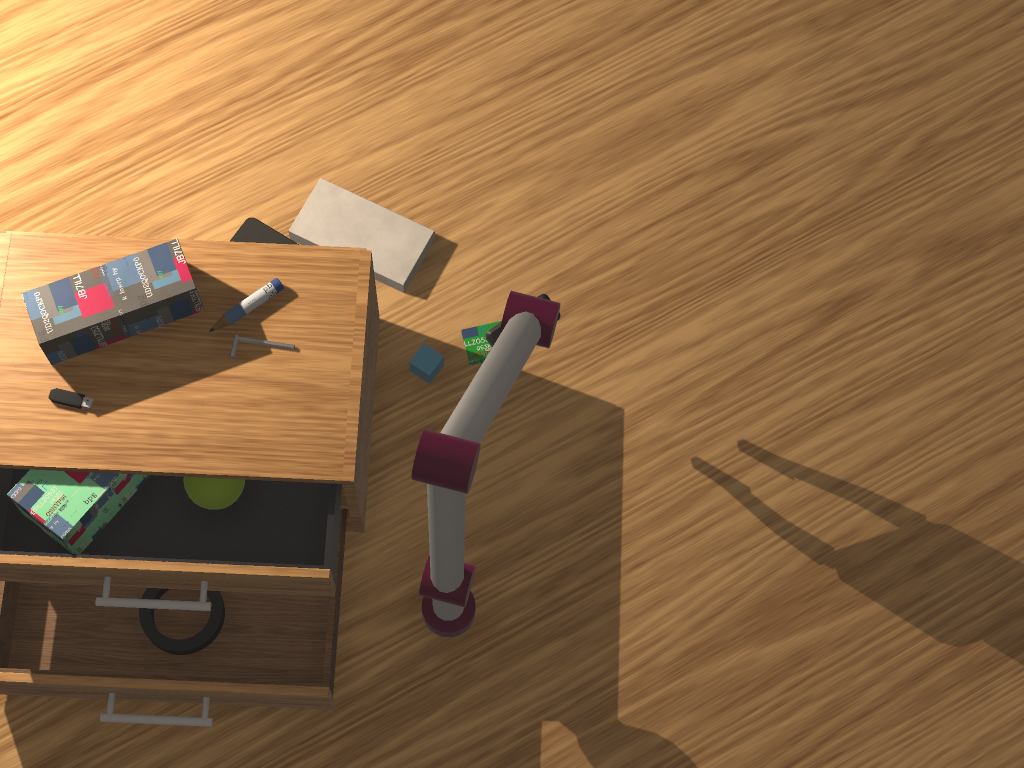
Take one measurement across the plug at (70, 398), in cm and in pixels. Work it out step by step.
True span ≈ 5.2 cm
Edges: (50, 394), (92, 404)
Span in pixels = sqrt((92 - 50)^2 + (404 - 394)^2) = 43 px
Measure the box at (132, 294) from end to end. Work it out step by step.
True span ≈ 19.5 cm
Edges: (34, 329), (190, 274)
Span in pixels = sqrt((190 - 34)^2 + (329 - 274)^2) = 165 px
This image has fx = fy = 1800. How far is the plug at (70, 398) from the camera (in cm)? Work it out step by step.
Distance = focal length * true span / span in pixels = 1800 * 5.2 / 43 = 217.7 cm
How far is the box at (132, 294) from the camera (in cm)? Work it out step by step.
Distance = focal length * true span / span in pixels = 1800 * 19.5 / 165 = 212.7 cm
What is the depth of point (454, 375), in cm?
244.6
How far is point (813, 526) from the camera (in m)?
2.38
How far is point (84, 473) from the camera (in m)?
2.17
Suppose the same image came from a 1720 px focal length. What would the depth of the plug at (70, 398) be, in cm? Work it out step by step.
Distance = focal length * true span / span in pixels = 1720 * 5.2 / 43 = 208.0 cm
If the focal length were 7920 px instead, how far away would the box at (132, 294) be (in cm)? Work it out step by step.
Distance = focal length * true span / span in pixels = 7920 * 19.5 / 165 = 936.0 cm
